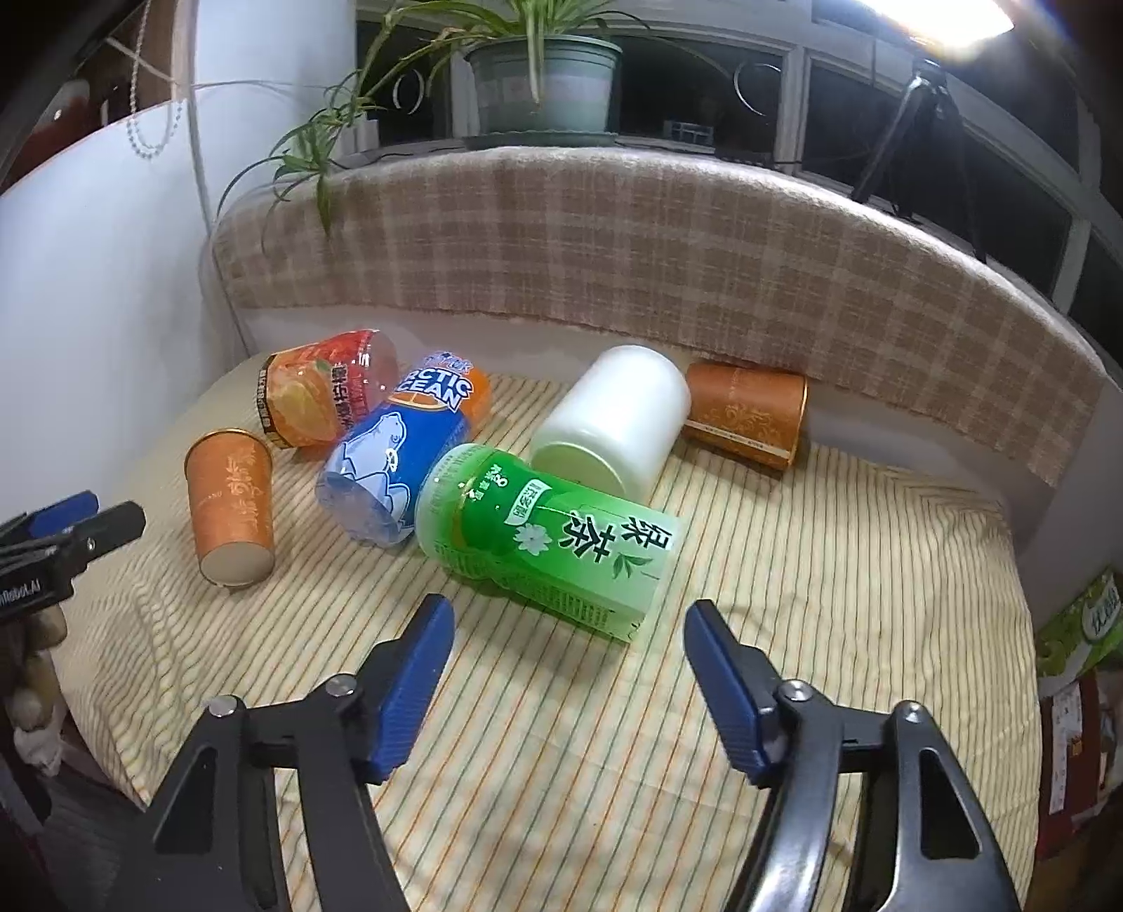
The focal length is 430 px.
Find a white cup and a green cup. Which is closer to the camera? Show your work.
White cup: pixel (615, 425), depth: about 21.6 cm
Green cup: pixel (552, 537), depth: about 18.1 cm
Comparison: 18.1 < 21.6
Answer: green cup
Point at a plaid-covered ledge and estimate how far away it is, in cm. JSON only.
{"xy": [667, 253], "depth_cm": 24.4}
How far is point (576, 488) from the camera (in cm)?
19.8
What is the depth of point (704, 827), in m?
0.136
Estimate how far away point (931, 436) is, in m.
0.252
